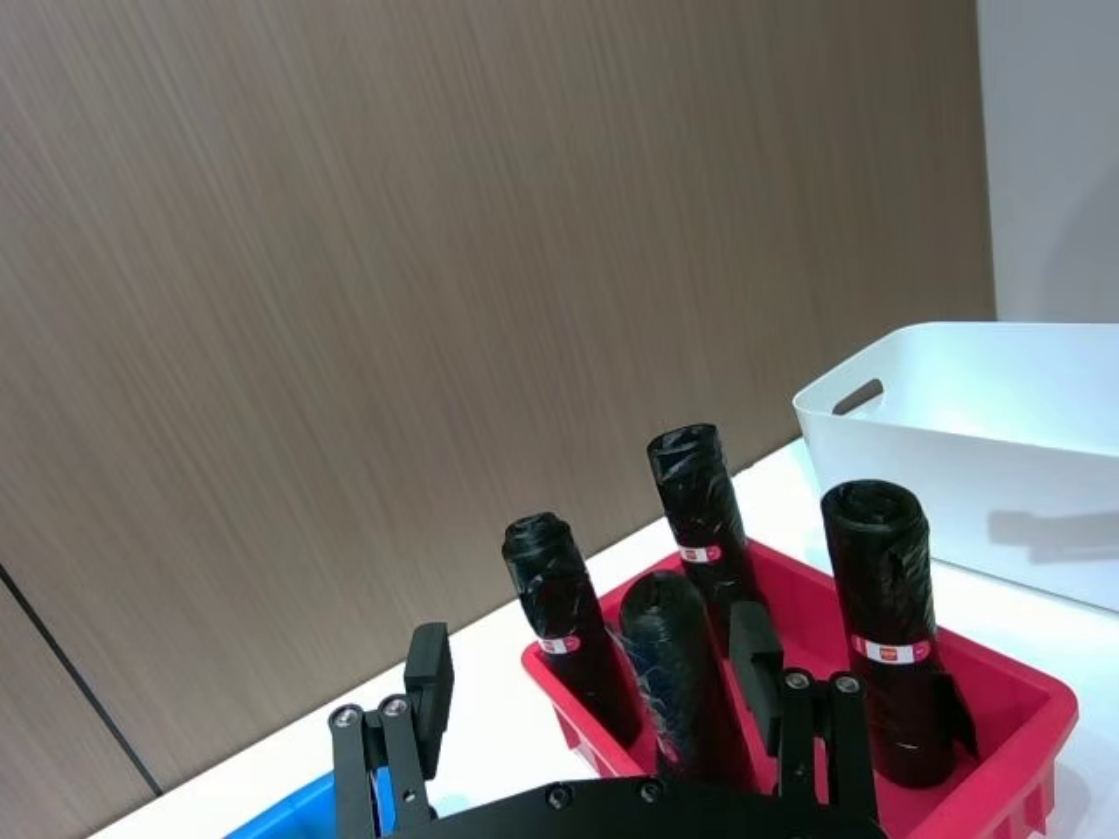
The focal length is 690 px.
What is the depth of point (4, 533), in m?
0.446
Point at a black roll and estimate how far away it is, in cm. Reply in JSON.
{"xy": [876, 525], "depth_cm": 30.1}
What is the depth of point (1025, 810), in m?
0.299
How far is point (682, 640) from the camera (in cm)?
28.4
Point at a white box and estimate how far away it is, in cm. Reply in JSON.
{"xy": [992, 418], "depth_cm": 61.2}
